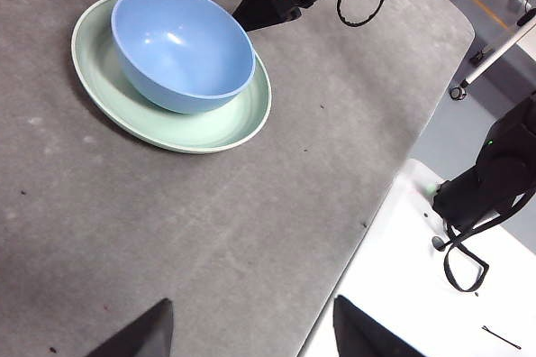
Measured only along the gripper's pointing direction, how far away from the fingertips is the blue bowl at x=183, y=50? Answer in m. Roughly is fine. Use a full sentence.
Depth-wise, along the approach, the blue bowl at x=183, y=50 lies in front of the fingers by 0.37 m.

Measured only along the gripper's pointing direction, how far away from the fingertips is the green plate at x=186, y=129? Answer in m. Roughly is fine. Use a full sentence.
Depth-wise, along the approach, the green plate at x=186, y=129 lies in front of the fingers by 0.31 m.

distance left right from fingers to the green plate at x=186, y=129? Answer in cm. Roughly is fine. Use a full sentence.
The lateral offset of the green plate at x=186, y=129 from the gripper fingertips is 7 cm to the left.

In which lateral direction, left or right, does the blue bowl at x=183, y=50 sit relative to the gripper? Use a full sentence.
Measured against the claw, the blue bowl at x=183, y=50 lies left.

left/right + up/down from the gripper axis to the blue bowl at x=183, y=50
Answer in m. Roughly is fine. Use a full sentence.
Aligning the claw with the blue bowl at x=183, y=50 in the gripper's own frame takes 0.08 m to the left and 0.08 m up.

